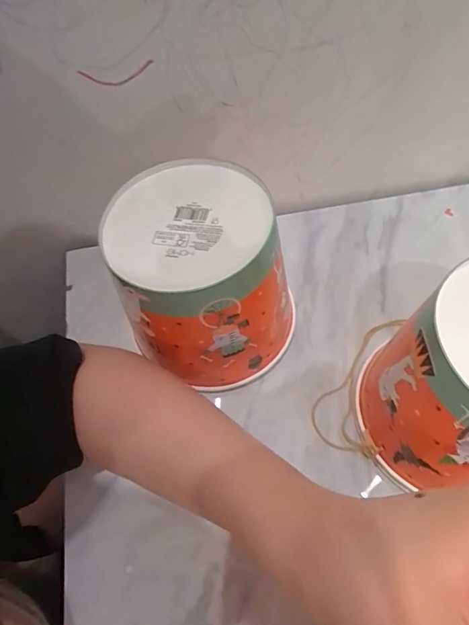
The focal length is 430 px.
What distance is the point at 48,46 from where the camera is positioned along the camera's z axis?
14.96 inches

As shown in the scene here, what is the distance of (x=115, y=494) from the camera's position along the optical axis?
0.353m

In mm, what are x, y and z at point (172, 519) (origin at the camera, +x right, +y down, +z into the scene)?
(-49, 164, 342)

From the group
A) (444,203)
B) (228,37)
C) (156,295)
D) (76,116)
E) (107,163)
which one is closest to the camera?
(156,295)

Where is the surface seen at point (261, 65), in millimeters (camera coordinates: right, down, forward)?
(22, -207, 362)

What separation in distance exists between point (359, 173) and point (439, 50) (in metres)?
0.132

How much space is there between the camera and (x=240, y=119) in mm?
408

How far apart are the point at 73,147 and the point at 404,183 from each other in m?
0.369

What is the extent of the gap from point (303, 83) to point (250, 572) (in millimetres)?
403

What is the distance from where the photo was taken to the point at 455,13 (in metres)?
0.364

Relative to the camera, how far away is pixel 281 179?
472 millimetres

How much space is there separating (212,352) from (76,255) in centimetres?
23.8

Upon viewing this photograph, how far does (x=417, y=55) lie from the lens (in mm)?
387

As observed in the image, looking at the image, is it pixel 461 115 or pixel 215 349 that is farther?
pixel 461 115

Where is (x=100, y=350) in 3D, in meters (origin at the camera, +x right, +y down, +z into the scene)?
(-0.103, 0.029, 0.331)

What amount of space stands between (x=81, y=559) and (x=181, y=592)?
81 mm

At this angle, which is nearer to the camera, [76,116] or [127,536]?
[127,536]

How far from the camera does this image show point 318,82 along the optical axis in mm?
381

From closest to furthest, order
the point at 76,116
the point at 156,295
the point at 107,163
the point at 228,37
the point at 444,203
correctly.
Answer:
the point at 156,295, the point at 228,37, the point at 76,116, the point at 107,163, the point at 444,203

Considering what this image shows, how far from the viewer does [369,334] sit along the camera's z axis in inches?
16.63

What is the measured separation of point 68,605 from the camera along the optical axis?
31.3cm

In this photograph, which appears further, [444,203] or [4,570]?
[444,203]

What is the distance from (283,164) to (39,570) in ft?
1.394
